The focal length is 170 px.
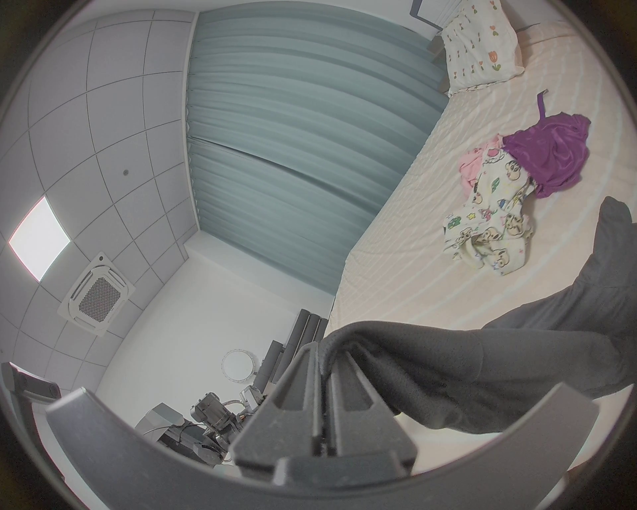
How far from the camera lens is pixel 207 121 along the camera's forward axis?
1.466m

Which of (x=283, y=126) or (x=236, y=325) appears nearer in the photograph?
(x=283, y=126)

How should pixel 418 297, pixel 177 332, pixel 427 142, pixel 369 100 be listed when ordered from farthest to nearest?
pixel 177 332, pixel 369 100, pixel 427 142, pixel 418 297

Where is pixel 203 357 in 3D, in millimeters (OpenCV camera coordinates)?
(-1723, 1536, 2076)

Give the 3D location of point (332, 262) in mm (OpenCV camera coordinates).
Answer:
(213, 96, 2446)

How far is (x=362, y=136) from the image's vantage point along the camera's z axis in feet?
4.132

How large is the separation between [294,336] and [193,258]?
93.46 inches

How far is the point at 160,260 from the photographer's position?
7.189ft

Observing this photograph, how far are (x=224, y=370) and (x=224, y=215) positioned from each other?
2357 millimetres

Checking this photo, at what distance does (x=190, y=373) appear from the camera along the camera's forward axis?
1868 millimetres

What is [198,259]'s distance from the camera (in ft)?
9.244

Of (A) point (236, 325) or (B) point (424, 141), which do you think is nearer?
(B) point (424, 141)

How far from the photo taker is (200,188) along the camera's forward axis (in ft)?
7.253

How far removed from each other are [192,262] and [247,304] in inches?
55.10

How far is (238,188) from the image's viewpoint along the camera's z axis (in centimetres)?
203.6

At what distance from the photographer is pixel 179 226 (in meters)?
2.376

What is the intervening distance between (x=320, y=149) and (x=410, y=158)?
2.658 feet

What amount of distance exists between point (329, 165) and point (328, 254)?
1.187 m

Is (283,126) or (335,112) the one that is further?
(283,126)

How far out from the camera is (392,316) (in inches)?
22.16

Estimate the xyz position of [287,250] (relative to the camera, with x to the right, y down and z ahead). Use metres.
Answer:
(-0.453, -0.078, 2.557)

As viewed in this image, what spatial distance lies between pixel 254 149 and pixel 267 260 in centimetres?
177.1

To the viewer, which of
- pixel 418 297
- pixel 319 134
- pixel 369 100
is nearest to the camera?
pixel 418 297
